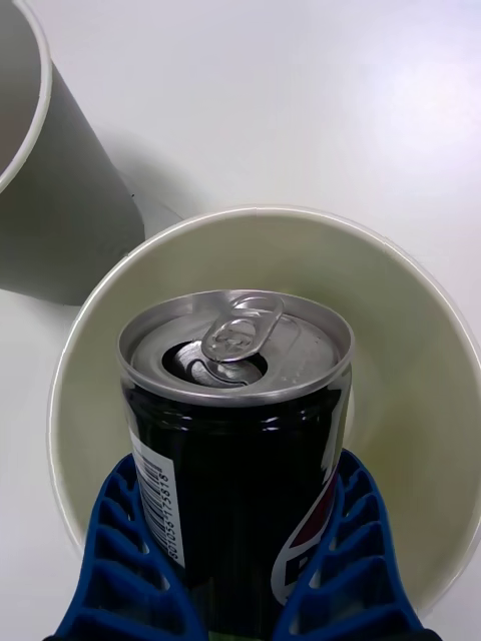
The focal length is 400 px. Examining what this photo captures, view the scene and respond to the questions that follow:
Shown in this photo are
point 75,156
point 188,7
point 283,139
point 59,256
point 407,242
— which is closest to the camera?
point 75,156

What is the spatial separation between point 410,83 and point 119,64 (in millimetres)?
357

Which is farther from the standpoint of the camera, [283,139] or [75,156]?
[283,139]

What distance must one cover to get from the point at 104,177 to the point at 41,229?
9.0 centimetres

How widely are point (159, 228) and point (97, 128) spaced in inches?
6.45

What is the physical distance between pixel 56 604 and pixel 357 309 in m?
0.409

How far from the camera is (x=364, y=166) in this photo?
43.4 centimetres

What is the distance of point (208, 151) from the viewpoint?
0.460 metres

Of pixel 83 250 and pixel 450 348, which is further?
pixel 83 250

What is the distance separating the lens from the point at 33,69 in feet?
0.975

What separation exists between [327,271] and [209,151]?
29.5 centimetres

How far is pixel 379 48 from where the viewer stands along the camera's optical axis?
45.7cm

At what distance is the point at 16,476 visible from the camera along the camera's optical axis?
41.8 centimetres

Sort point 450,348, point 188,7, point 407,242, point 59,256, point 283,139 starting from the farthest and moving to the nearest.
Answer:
point 188,7
point 283,139
point 407,242
point 59,256
point 450,348

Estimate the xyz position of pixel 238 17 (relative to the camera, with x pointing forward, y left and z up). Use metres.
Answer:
(0.487, -0.003, 0.383)

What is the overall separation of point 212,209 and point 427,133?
25.3 cm

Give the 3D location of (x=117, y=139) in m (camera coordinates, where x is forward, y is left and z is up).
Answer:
(0.479, 0.145, 0.226)

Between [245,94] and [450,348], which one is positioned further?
[245,94]

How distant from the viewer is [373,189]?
1.406 ft

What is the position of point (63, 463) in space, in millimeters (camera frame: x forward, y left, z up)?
(196, 87, -70)

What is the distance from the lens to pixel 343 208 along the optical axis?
16.85 inches

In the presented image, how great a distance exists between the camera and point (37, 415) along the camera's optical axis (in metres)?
0.428

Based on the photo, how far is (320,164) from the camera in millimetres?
441
